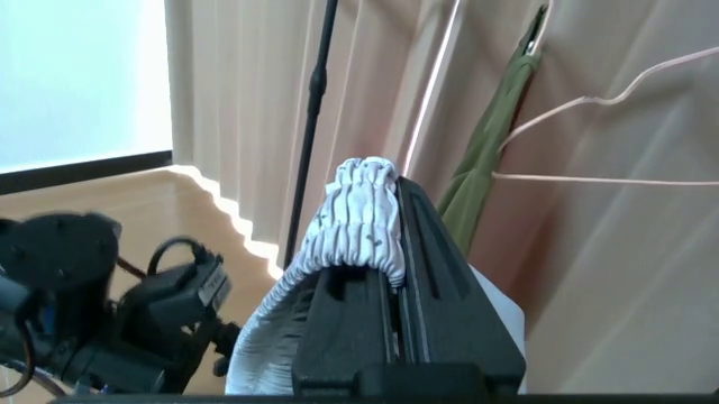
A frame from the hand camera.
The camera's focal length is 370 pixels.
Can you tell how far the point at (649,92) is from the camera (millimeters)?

451 millimeters from the camera.

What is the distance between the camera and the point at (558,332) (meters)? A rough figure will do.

Approximately 0.64 meters.

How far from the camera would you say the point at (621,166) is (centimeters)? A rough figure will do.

The depth is 49 centimeters.

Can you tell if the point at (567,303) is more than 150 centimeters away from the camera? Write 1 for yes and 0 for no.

0

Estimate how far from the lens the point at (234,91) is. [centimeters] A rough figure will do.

Estimated at 102 centimeters.

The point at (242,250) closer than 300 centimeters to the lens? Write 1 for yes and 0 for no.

1

